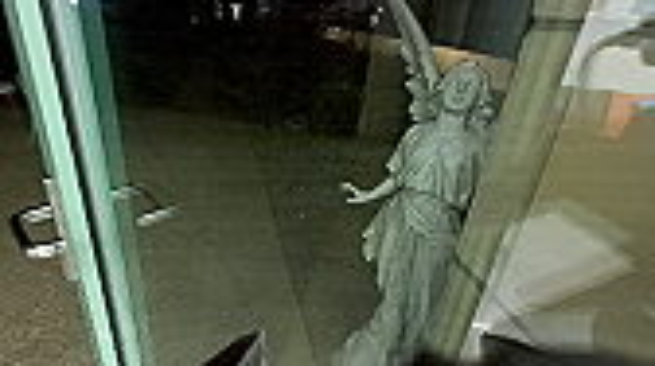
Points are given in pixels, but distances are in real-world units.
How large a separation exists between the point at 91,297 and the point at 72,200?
32.2cm

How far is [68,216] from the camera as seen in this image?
0.659 metres

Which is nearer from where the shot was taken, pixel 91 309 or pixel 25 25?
pixel 25 25

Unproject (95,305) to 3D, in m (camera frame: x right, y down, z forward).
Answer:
(-0.566, 0.303, 0.863)

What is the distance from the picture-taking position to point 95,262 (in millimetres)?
772

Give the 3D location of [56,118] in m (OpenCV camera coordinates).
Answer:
(-0.449, -0.107, 0.586)

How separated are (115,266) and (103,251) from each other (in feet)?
0.304

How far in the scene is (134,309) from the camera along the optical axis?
0.970 meters

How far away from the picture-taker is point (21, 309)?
143.2 cm

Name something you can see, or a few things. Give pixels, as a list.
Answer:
- pale winged statue (419, 204)
- metal door handle (44, 235)

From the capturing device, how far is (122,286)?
0.897m

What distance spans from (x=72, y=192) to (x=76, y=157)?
68 mm

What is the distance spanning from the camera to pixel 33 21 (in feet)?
1.701

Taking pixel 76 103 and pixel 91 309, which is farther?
pixel 91 309

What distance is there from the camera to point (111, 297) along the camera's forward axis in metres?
0.883

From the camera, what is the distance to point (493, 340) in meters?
0.096

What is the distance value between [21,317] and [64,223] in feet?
3.709
